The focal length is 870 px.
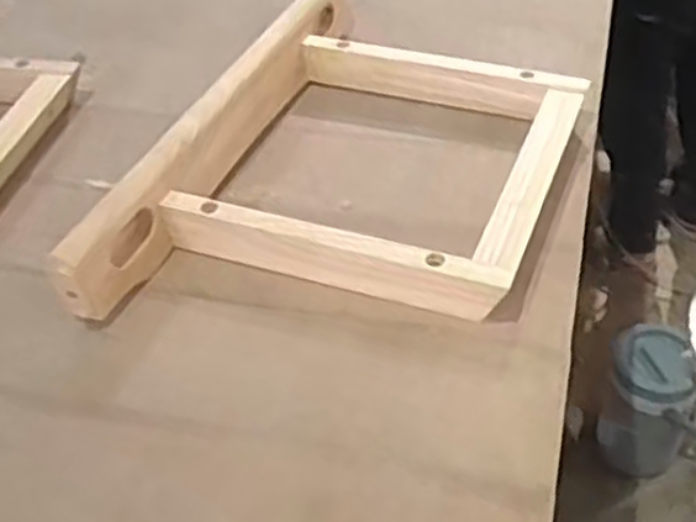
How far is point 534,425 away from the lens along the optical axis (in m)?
0.59

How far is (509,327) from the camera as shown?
0.66 metres

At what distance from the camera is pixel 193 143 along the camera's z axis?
75.6cm

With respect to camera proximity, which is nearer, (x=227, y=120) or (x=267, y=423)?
(x=267, y=423)

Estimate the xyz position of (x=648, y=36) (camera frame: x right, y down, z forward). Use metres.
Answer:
(0.583, -0.436, 1.645)

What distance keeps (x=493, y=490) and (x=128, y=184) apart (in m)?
0.37

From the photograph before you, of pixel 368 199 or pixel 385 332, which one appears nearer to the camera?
pixel 385 332

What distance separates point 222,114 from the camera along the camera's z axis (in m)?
0.79

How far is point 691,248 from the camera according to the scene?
2.20 metres

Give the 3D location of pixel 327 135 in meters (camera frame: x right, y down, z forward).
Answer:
(-0.020, -0.124, 0.851)

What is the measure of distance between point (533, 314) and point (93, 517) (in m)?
0.34

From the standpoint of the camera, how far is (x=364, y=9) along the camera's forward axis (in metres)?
1.05

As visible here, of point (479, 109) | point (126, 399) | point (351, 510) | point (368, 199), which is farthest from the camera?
point (479, 109)

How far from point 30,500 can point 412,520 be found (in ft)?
0.82

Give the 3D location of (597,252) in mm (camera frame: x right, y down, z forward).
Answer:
(618, -22, 2116)

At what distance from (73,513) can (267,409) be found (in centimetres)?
14.1

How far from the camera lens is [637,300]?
210.0 cm

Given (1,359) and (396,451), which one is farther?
(1,359)

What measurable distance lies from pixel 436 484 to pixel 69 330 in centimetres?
31.1

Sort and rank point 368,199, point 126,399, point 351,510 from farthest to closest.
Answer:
point 368,199 → point 126,399 → point 351,510

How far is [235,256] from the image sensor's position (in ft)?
2.35

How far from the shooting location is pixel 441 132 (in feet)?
3.05

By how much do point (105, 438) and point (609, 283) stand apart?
1689 millimetres
